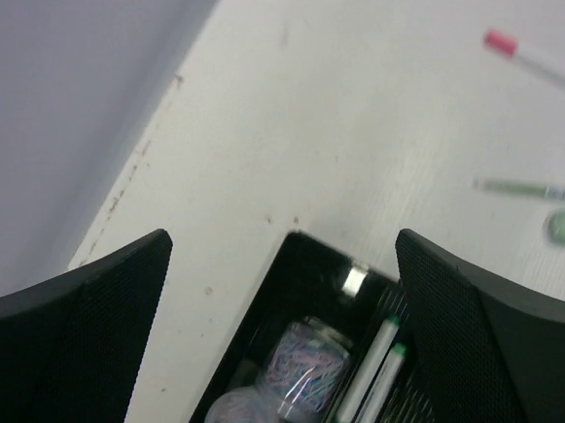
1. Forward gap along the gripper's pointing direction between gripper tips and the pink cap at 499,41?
around 27.6 cm
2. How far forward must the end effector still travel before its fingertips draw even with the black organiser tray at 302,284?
around 7.1 cm
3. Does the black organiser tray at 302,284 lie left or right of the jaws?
right
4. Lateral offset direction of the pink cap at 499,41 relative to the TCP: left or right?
right
